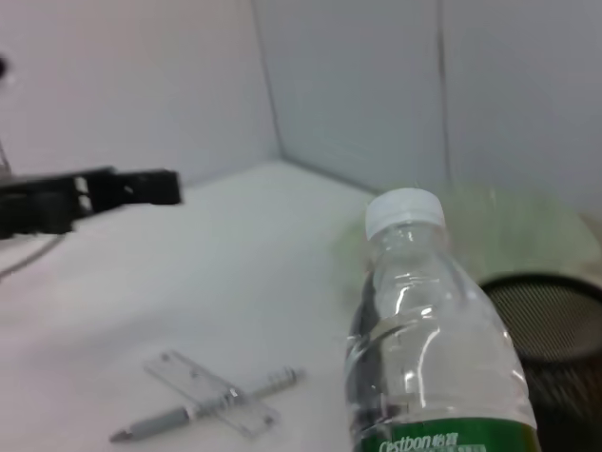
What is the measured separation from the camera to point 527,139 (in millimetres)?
527

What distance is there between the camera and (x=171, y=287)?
616 mm

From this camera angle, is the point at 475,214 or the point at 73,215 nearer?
the point at 73,215

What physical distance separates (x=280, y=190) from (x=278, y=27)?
0.233 meters

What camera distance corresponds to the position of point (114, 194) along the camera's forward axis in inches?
16.79

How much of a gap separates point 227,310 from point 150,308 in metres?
0.084

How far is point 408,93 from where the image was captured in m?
0.640

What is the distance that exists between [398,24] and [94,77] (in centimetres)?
41.9

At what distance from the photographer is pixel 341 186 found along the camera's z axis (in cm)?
81.3

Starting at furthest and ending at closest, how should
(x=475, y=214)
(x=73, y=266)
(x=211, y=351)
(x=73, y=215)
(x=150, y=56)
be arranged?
(x=150, y=56)
(x=73, y=266)
(x=475, y=214)
(x=211, y=351)
(x=73, y=215)

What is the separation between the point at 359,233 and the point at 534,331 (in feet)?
0.739

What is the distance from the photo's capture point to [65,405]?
0.463 meters

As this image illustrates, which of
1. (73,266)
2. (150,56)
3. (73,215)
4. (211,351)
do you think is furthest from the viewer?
(150,56)

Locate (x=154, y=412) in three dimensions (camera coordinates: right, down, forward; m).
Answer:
(-0.111, 0.141, 0.440)

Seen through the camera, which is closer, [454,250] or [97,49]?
[454,250]

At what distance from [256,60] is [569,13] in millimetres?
539

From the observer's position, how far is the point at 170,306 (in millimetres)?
580

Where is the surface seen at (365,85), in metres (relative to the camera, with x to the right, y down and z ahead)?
(0.079, -0.171, 0.702)

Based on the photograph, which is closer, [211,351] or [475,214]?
[211,351]

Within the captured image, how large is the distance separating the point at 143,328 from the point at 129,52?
1.400 feet

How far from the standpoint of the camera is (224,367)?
0.477 metres

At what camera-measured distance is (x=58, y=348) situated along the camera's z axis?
541mm

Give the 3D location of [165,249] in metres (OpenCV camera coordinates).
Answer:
(-0.165, 0.029, 0.707)
